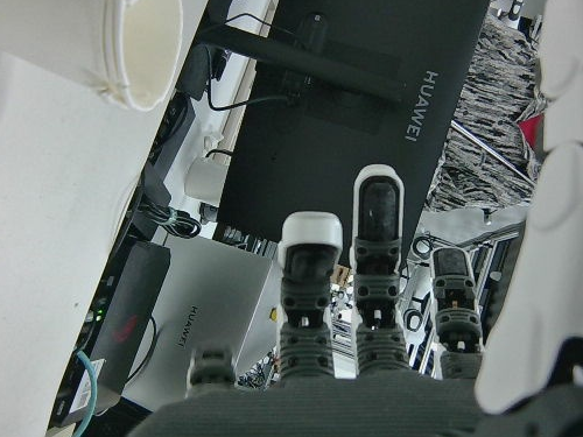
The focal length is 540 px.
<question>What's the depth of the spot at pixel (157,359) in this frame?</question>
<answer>Approximately 38 in.</answer>
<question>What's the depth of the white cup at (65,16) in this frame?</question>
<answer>Approximately 14 in.</answer>
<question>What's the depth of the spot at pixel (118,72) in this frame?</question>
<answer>Approximately 15 in.</answer>
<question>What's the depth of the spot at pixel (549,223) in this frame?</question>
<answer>Approximately 4 in.</answer>
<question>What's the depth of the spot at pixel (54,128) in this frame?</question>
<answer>Approximately 20 in.</answer>
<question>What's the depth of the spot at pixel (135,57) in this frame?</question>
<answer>Approximately 17 in.</answer>
